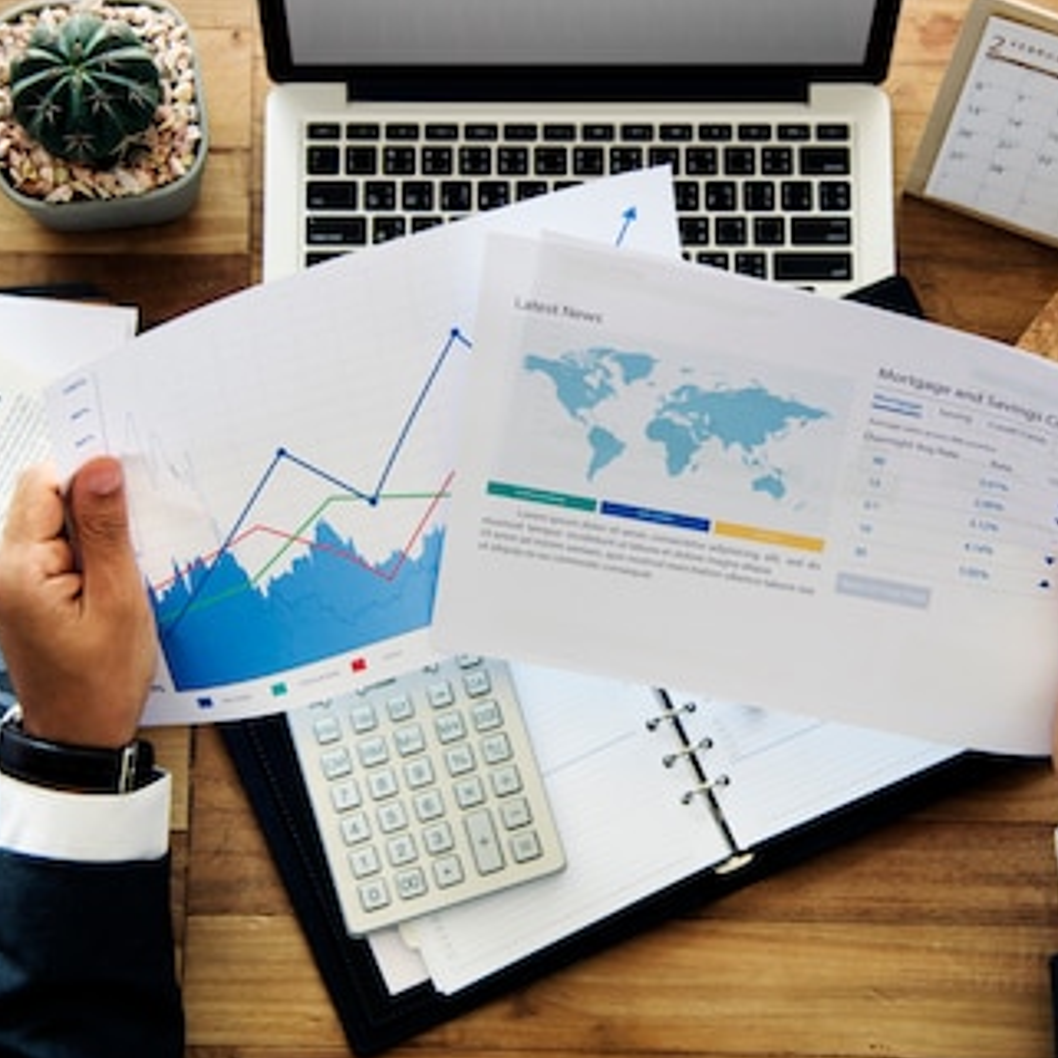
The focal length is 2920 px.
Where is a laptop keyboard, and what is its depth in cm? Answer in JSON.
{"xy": [515, 163], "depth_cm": 137.5}
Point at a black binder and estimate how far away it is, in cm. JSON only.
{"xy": [426, 1003], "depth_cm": 133.2}
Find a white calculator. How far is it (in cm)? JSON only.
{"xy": [426, 792], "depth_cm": 133.8}
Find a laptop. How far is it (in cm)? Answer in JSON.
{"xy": [581, 31], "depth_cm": 135.4}
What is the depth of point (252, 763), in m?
1.344
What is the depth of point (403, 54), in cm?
136.6
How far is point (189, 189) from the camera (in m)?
1.379
